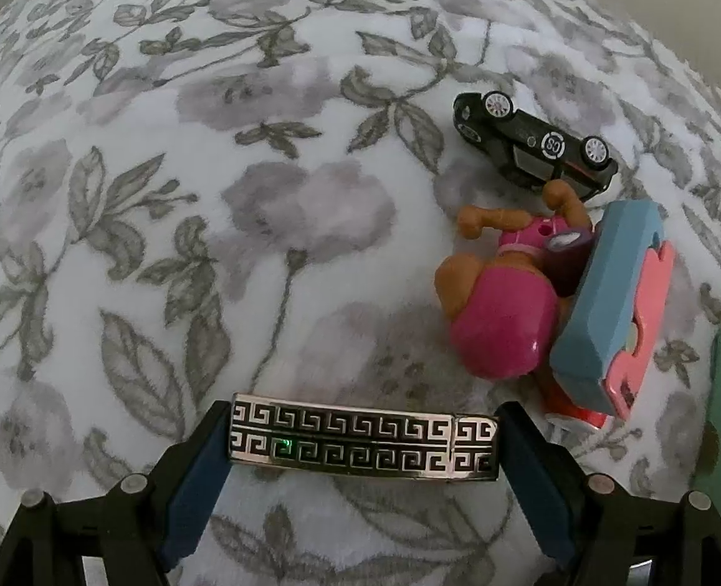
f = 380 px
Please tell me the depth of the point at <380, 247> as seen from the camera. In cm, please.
14.2
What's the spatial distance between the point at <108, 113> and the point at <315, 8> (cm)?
13.5
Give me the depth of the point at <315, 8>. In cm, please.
18.6
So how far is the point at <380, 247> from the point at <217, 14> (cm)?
19.5
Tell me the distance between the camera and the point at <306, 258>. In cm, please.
14.0
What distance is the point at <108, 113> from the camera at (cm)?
15.3
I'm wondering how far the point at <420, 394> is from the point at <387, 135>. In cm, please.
10.8
